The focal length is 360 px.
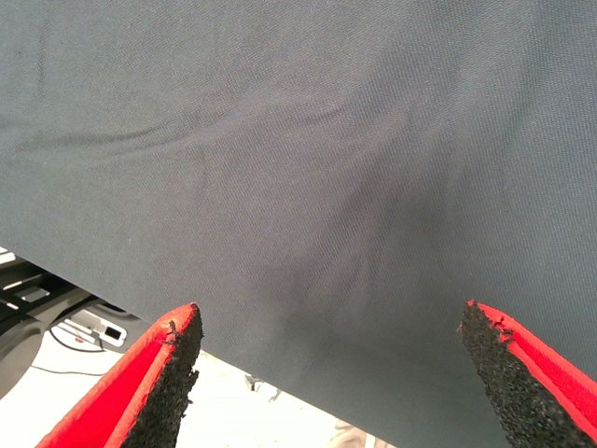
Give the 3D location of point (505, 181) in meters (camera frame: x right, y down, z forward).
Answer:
(0.083, -0.020, 0.145)

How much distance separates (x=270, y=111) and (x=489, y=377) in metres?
0.117

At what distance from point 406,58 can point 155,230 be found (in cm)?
12.8

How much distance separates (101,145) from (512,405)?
0.560ft

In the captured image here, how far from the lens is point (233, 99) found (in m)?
0.144

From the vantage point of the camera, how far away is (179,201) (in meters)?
0.160

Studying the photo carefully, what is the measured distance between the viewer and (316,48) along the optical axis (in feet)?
0.443

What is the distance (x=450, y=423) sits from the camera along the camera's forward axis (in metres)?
0.186

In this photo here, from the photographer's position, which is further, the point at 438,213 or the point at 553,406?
the point at 438,213

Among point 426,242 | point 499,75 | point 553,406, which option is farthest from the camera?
point 426,242

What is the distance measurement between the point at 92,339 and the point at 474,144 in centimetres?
103.1

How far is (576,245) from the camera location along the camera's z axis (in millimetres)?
151

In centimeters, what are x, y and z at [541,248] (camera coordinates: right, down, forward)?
(10.3, 0.8, 15.3)

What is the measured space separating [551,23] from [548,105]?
28 millimetres

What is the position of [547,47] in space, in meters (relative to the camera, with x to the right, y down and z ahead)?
(0.089, -0.066, 0.129)

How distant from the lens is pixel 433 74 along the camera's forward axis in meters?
0.134

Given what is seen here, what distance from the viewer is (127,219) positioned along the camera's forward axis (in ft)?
0.540

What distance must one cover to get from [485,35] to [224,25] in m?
0.096

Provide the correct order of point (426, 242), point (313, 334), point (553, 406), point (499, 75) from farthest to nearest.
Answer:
point (313, 334), point (426, 242), point (499, 75), point (553, 406)

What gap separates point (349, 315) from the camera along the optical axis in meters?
0.171

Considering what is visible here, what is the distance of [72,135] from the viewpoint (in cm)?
15.4

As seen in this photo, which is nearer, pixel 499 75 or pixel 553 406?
pixel 553 406
